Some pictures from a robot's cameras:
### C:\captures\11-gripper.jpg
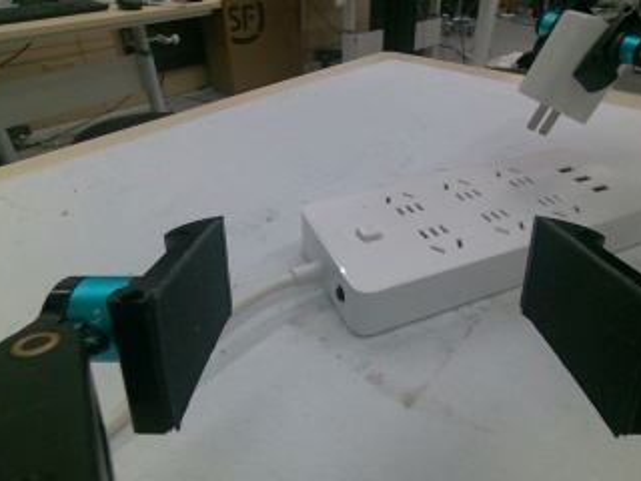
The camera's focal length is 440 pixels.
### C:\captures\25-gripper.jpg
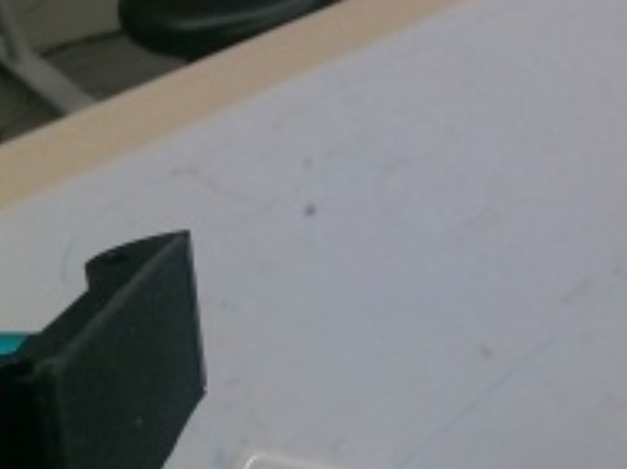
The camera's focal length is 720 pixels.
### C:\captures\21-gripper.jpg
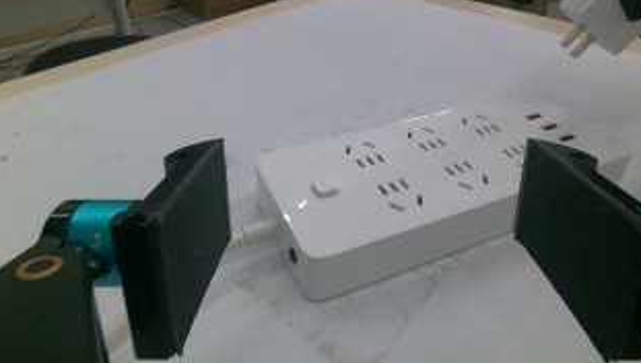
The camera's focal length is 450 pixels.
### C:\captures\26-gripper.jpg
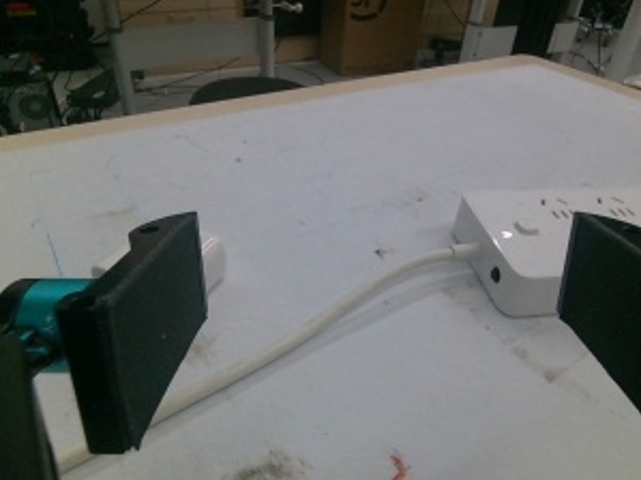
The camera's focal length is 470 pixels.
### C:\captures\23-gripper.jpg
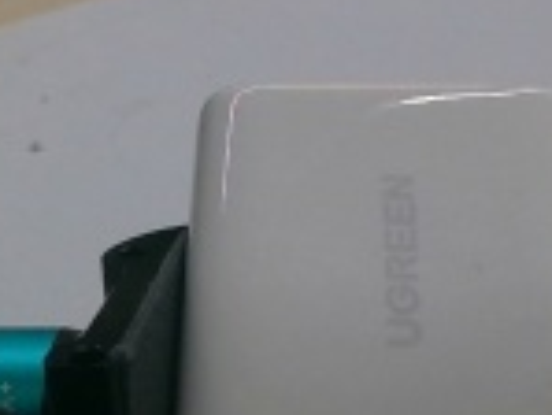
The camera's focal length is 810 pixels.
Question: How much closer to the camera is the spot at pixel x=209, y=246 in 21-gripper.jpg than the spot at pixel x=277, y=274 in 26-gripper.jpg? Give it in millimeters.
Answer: 176 millimeters

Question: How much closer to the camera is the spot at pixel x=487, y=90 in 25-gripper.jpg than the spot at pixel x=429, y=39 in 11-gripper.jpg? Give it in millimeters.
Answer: 2135 millimeters

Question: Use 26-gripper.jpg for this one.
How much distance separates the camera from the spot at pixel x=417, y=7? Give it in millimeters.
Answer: 2588 millimeters

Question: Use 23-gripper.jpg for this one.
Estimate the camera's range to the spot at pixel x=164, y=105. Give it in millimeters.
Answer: 348 millimeters

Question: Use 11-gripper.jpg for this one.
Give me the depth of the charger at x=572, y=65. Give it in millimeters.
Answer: 233 millimeters

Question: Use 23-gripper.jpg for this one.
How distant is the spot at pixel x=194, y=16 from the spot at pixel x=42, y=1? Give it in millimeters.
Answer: 76 millimeters

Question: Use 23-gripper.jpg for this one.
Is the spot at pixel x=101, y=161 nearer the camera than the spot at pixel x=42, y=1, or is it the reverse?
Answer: The spot at pixel x=101, y=161

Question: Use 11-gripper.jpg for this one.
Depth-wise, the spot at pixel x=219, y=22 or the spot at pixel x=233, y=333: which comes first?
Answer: The spot at pixel x=233, y=333

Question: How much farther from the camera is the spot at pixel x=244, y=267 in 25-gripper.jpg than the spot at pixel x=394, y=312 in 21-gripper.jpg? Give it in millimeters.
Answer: 78 millimeters

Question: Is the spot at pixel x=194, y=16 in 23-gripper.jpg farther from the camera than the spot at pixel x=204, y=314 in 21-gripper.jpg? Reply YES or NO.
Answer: YES

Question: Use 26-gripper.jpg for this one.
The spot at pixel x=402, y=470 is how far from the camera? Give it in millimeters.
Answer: 183 millimeters

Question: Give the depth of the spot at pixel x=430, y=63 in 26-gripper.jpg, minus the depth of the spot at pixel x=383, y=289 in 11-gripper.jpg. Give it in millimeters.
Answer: 2649 millimeters

